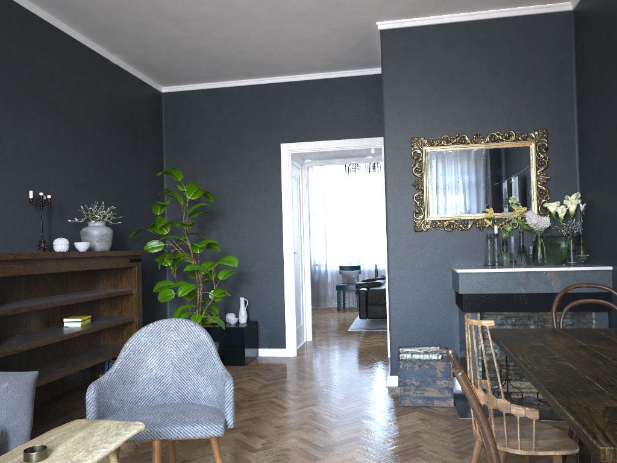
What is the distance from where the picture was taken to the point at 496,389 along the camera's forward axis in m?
4.08

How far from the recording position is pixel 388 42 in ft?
14.5

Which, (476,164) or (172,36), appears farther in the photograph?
(172,36)

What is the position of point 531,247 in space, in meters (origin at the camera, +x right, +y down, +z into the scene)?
(1.67, 0.06, 4.00)

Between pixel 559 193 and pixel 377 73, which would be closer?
pixel 559 193

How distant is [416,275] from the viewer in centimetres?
437

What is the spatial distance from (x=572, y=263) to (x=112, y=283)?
3.64 m

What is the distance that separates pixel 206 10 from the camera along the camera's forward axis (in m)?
4.12

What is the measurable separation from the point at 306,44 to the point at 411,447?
11.5ft

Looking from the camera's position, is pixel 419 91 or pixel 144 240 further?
pixel 144 240

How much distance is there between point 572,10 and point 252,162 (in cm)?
328

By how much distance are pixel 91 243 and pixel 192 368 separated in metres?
1.95

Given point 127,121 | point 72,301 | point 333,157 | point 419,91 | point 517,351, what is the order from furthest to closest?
point 333,157
point 127,121
point 419,91
point 72,301
point 517,351

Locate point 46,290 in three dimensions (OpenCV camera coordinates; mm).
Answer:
(-1932, 370, 3934)

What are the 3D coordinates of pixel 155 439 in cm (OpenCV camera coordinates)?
(-65, 85, 227)

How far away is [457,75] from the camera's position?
4.33m

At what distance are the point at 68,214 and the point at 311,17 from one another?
251 cm

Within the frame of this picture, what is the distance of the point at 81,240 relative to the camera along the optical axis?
4.45m

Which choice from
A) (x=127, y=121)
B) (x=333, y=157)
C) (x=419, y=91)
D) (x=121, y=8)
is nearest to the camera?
(x=121, y=8)

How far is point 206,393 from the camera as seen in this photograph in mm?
2588

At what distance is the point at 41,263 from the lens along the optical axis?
10.9ft

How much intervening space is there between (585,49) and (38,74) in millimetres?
4058

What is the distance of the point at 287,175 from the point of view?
5.71 m
